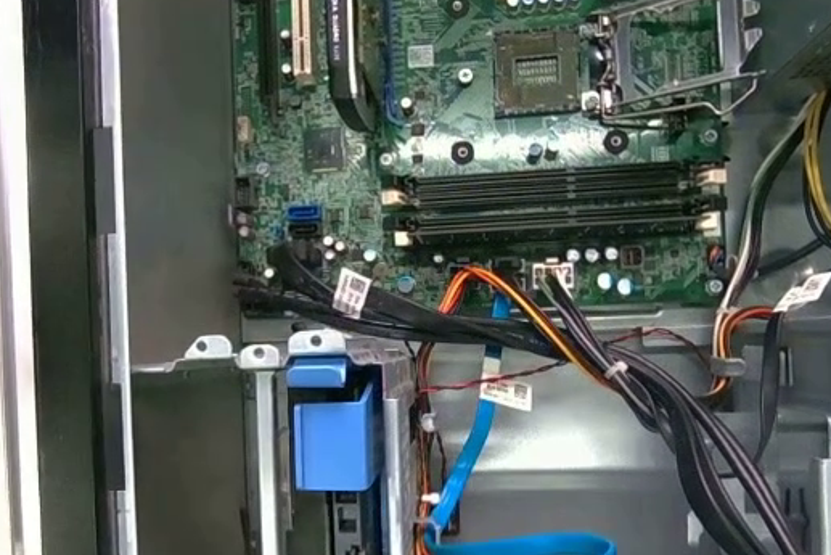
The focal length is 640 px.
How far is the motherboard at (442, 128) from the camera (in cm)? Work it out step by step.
Actual size ≈ 24.4 cm
Edge pixels: (237, 128), (724, 128)
Size in the image = 724 − 237 = 487 px
Depth = focal length × actual size ÷ size in the image = 640 × 24.4 ÷ 487 = 32.1 cm
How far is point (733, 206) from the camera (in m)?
0.311
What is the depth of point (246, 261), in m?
0.332
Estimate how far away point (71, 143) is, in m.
0.185
